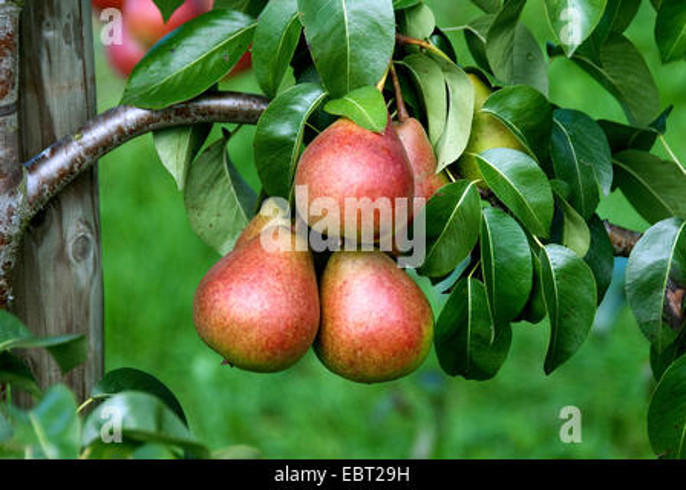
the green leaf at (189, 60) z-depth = 87.7 cm
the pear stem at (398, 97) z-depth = 86.2 cm
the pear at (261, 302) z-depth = 81.8 cm
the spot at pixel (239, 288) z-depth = 82.2 cm
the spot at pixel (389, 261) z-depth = 85.3 cm
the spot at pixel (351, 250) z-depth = 84.6 cm
